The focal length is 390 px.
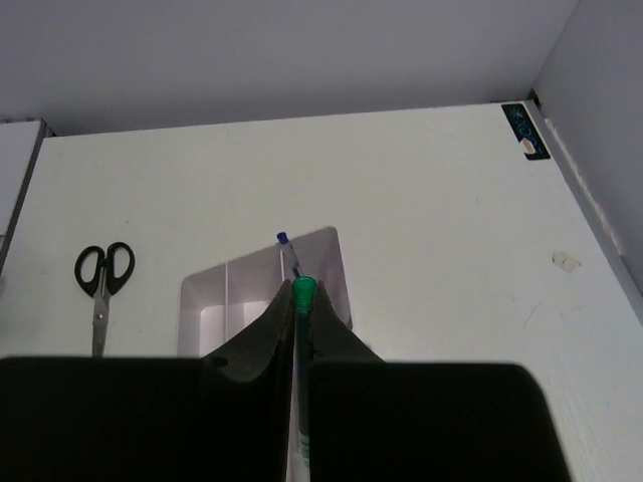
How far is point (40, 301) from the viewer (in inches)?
16.70

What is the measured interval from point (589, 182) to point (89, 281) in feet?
2.073

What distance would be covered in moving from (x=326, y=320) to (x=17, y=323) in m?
0.450

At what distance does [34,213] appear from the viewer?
0.481m

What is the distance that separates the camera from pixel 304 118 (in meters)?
0.565

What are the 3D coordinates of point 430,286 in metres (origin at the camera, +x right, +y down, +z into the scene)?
(0.121, 0.044, 0.438)

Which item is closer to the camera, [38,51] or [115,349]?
[115,349]

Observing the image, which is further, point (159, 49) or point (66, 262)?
point (159, 49)

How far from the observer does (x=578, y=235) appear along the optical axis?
473 millimetres

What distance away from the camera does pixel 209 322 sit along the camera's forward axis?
16.20 inches

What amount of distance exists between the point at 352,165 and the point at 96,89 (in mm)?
362

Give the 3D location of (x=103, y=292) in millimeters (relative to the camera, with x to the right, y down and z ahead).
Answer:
(-237, 50, 426)

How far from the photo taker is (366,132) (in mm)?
552

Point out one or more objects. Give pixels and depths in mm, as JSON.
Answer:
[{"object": "thin pen", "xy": [303, 289], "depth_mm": 135}, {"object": "blue pen", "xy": [287, 249], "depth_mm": 327}]

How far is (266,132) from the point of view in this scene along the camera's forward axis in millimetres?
551

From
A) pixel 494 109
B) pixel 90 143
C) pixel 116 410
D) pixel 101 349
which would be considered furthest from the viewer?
pixel 494 109

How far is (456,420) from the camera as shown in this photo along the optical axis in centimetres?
3.1

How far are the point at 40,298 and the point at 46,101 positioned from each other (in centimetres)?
28.8
